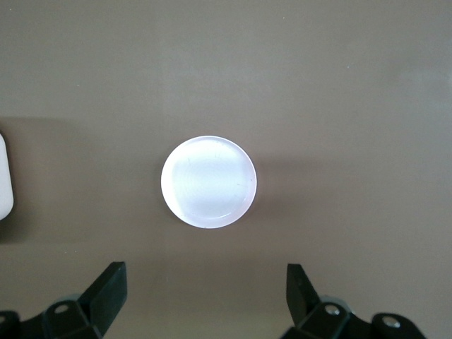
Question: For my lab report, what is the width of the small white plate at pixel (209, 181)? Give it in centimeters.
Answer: From the image, the width of the small white plate at pixel (209, 181) is estimated at 18.5 cm.

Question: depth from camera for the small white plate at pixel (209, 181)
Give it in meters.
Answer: The z-distance from the camera to the small white plate at pixel (209, 181) is 0.547 m.

